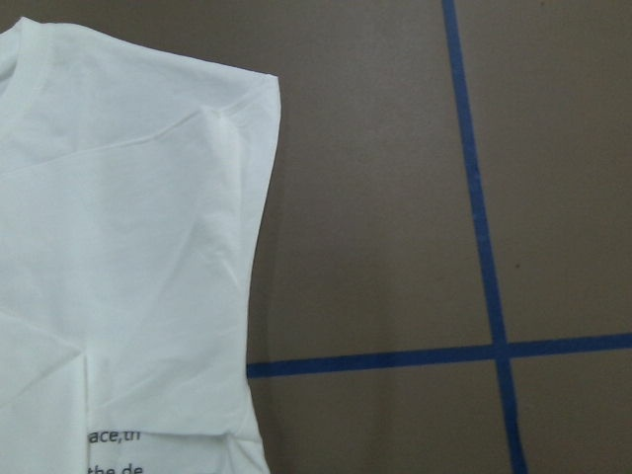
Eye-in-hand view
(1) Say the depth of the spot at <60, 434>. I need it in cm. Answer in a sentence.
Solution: The spot at <60, 434> lies at roughly 29.2 cm from the camera.
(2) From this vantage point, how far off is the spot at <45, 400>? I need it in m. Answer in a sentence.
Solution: The distance between the lens and the spot at <45, 400> is 0.299 m.
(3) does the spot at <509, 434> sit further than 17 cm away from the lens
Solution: Yes
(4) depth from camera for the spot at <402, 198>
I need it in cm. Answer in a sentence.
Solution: The range from the camera to the spot at <402, 198> is 32.9 cm.
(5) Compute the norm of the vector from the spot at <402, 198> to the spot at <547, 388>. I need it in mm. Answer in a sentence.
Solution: The spot at <547, 388> lies at a distance from the spot at <402, 198> of about 159 mm.
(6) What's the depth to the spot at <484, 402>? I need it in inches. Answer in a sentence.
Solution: The camera sees the spot at <484, 402> at a depth of 11.8 in.
